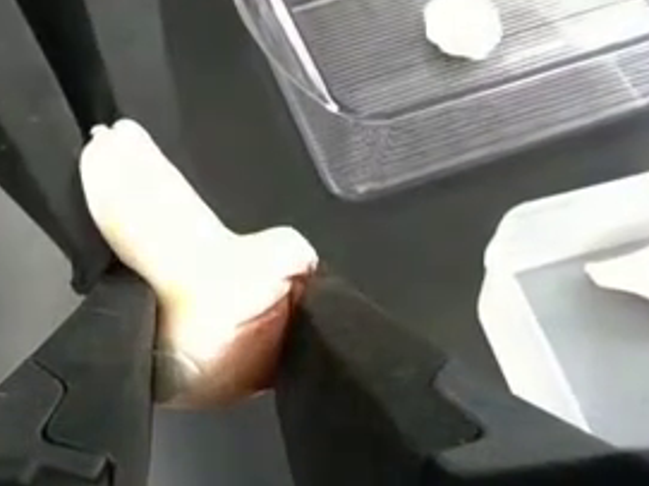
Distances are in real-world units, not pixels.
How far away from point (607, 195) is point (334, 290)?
0.265m

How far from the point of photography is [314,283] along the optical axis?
0.325 feet

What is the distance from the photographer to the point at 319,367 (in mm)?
85

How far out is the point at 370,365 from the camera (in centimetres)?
7.8

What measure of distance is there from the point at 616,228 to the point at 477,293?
6.3 cm

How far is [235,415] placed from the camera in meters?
0.347

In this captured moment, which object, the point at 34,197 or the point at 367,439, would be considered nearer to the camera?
the point at 367,439

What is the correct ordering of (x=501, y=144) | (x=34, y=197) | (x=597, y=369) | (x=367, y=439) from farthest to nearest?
(x=501, y=144) > (x=597, y=369) > (x=34, y=197) > (x=367, y=439)

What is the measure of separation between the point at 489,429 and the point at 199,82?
0.367 meters

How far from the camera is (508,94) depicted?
0.419 meters

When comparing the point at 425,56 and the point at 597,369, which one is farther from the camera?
the point at 425,56

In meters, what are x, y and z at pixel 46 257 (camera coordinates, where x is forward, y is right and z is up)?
(0.365, -0.135, -0.008)

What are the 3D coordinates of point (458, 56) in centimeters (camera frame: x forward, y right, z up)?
(42.8, 6.8, 9.9)

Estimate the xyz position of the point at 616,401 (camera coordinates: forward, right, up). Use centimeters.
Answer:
(36.6, 11.8, -6.5)

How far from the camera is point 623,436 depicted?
36.1cm

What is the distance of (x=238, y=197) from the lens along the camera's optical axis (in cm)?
38.8

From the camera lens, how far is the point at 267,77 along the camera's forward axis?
1.368ft

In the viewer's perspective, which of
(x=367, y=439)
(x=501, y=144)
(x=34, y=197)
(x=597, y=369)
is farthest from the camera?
(x=501, y=144)

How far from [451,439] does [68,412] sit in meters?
0.031

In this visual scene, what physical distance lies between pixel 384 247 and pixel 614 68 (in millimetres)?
158

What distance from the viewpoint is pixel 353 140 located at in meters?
0.403

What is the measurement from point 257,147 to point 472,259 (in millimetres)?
116

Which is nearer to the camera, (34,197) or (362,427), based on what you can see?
(362,427)
